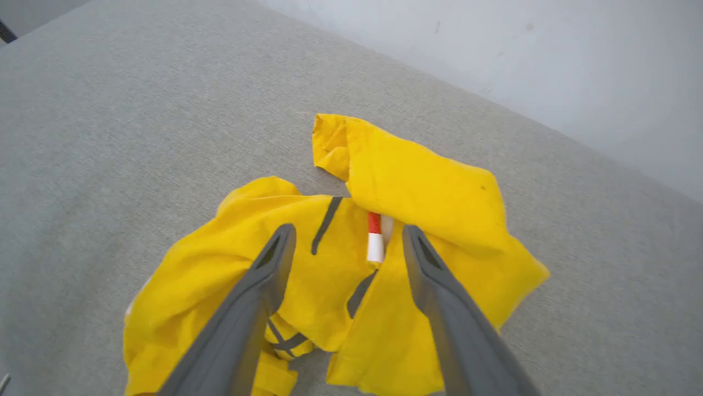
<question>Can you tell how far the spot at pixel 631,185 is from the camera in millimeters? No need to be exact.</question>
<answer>280 mm</answer>
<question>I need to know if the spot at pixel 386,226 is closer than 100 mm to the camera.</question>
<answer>No</answer>
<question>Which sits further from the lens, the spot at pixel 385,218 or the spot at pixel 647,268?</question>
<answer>The spot at pixel 647,268</answer>
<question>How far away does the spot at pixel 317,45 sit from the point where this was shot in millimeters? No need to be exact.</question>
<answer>355 mm</answer>
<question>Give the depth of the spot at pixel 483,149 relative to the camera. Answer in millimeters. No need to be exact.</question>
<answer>278 mm</answer>
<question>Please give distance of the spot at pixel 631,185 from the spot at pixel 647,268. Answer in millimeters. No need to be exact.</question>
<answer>103 mm</answer>
